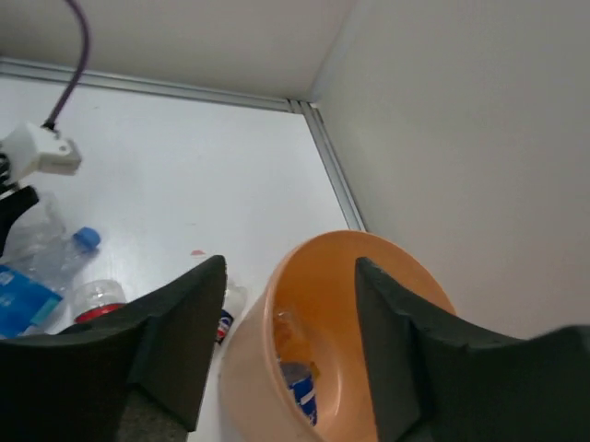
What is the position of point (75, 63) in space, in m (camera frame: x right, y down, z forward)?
(-0.454, -0.310, 0.712)

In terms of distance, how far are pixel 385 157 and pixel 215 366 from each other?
49.2 cm

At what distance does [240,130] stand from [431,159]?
0.402 m

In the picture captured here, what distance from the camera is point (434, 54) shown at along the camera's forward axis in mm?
615

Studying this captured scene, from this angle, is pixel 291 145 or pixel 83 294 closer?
pixel 83 294

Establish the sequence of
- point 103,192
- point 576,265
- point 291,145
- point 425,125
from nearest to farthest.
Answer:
1. point 576,265
2. point 103,192
3. point 425,125
4. point 291,145

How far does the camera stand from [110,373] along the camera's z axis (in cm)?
6.2

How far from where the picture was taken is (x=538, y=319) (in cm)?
47.4

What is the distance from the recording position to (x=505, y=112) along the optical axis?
0.509 meters

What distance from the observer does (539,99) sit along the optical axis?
0.469 meters

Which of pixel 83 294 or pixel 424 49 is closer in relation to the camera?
pixel 83 294

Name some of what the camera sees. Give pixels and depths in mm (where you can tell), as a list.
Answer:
- blue-labelled bottle (300, 394)
- bin (241, 378): 382 mm

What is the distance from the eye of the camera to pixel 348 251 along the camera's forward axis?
1.423 ft

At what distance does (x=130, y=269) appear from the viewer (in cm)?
53.1

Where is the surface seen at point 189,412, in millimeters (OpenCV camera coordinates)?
(-33, 56, 104)

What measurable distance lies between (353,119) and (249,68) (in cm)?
27.0

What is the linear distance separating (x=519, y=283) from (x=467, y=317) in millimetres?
104

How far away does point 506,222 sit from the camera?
20.09 inches
